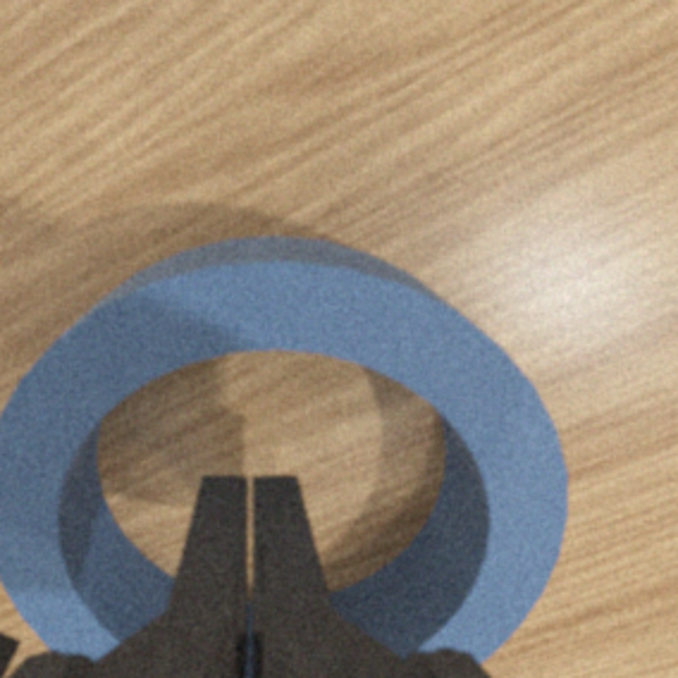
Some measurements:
How far is point column 340, row 37 to point column 626, row 130?
1. 3.4 cm
2. 5.0 cm
2. 5.0 cm
How far is point column 535, row 175 to point column 376, row 340?
1. 6.3 cm
2. 4.4 cm
2. 4.4 cm
How far is point column 574, row 323 to point column 674, row 478?
1. 9.3 cm
2. 2.3 cm
3. 4.7 cm
3. 4.7 cm
Depth to point column 376, row 340, please.
1. 3.9 cm
2. 7.8 cm
3. 2.0 cm
2. 7.8 cm
i need the depth for point column 445, row 146
1. 9.5 cm
2. 36.6 cm
3. 23.3 cm
4. 14.8 cm
1. 9.5 cm
Point column 674, row 478 further away than point column 626, row 130?
1. Yes
2. No
1. Yes
Would point column 574, row 323 be more than 8.4 cm from the camera in this shot?
1. Yes
2. No
1. Yes
What's the depth to point column 535, row 175?
1. 4.3 cm
2. 6.5 cm
3. 9.8 cm
4. 15.0 cm
3. 9.8 cm
